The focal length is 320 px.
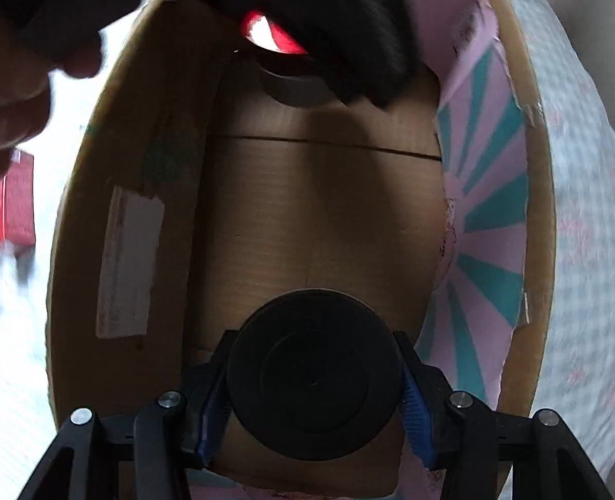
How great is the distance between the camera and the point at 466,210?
0.135 meters

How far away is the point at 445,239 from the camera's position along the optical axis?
0.158m

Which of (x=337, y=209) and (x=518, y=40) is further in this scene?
(x=337, y=209)

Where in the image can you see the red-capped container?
(274,38)

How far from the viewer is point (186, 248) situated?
0.166m

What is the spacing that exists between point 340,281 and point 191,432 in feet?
0.404

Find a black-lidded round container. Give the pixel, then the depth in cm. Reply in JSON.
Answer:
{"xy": [314, 381], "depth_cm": 8.2}

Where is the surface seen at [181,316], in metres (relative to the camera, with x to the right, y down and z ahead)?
(-0.071, 0.037, 0.163)

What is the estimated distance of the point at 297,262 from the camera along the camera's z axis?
17.9cm

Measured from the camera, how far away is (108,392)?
108 mm

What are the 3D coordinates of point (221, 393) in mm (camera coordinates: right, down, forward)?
(-26, 42, 84)

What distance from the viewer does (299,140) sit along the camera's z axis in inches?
7.40

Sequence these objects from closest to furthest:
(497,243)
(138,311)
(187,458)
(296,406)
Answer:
1. (187,458)
2. (296,406)
3. (497,243)
4. (138,311)

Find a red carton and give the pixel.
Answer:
(11, 202)

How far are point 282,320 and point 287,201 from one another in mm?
109

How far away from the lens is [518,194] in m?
0.091

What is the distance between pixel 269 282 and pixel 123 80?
0.132 m

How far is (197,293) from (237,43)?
0.174 meters

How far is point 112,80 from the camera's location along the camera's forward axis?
0.325ft

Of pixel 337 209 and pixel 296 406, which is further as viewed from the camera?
pixel 337 209
